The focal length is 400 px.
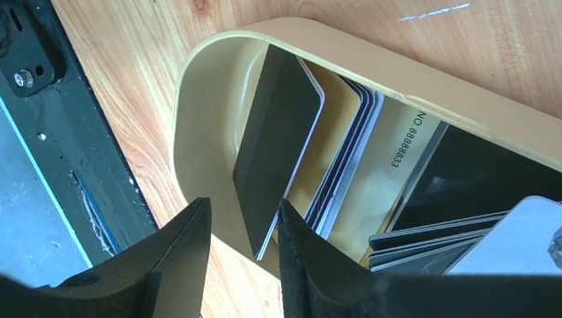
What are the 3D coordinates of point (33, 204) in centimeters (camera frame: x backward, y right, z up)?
(-37.4, -24.3, -4.4)

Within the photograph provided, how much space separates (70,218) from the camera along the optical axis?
1.133ft

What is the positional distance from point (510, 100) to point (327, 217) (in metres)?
0.083

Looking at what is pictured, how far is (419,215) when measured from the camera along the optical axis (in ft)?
0.498

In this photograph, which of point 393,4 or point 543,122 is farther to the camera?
point 393,4

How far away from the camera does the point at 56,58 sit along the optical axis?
25.4cm

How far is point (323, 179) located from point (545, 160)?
82 mm

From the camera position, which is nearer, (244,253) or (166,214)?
(244,253)

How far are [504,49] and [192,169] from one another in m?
0.131

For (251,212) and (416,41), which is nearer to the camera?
(416,41)

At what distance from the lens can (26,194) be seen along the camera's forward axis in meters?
0.373

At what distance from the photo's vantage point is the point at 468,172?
0.136 meters

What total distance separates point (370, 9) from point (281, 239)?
0.308 ft

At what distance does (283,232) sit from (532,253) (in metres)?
0.074

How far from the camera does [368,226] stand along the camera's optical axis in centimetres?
16.9

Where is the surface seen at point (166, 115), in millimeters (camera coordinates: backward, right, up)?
(-231, -68, 26)

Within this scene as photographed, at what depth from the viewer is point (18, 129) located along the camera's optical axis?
1.062ft

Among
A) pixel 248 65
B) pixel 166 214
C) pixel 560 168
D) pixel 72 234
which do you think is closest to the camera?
pixel 560 168

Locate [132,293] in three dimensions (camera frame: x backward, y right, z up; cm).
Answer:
(-6.0, -2.3, -2.1)

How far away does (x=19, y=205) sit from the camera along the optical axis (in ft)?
1.292

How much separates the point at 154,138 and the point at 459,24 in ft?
0.588

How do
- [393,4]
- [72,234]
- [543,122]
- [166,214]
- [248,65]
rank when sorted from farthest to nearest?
[72,234] → [166,214] → [248,65] → [393,4] → [543,122]

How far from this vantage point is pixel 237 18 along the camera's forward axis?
0.589 feet
